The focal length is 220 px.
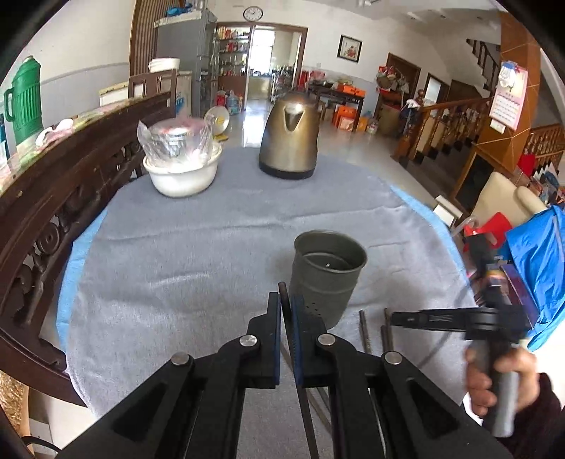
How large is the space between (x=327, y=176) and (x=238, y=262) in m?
0.38

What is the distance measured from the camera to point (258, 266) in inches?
12.50

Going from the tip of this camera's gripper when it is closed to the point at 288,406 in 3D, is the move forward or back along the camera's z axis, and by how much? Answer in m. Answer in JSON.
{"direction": "forward", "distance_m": 0.054}

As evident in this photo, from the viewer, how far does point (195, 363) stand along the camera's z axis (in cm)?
6.3

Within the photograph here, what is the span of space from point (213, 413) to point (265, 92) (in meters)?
5.16

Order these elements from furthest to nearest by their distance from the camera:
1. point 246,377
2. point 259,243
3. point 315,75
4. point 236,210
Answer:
point 315,75, point 236,210, point 259,243, point 246,377

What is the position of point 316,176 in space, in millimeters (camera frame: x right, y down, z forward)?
(93, -177, 559)

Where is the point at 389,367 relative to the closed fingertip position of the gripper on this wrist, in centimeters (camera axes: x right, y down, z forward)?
(3.6, 0.6, -7.4)

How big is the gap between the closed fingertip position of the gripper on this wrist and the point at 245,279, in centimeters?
17.5

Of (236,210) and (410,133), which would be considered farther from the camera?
(410,133)

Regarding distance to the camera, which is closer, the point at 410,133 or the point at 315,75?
the point at 410,133

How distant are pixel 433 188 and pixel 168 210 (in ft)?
9.06

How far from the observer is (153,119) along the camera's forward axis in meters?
0.57

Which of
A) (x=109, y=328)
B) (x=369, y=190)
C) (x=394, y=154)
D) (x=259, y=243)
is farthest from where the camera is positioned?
(x=394, y=154)

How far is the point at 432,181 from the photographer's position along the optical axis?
7.114 ft

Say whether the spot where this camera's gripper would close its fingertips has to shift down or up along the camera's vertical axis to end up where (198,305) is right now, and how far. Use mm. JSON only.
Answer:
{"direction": "down", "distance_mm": 46}

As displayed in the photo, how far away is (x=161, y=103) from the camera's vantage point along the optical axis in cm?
58.8

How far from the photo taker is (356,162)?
2.35m

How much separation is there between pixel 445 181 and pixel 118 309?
3.06m

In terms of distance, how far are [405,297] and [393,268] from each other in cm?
6.2

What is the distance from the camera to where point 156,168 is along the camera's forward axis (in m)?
0.38

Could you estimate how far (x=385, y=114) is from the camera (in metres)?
3.76

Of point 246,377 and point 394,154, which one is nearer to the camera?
point 246,377

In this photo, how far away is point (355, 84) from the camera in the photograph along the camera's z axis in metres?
3.51

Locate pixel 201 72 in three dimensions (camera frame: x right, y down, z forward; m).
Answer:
(-1.001, -2.102, 1.921)

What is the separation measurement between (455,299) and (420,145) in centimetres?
318.6

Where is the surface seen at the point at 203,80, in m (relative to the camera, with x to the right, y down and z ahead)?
(-1.005, -2.064, 2.052)
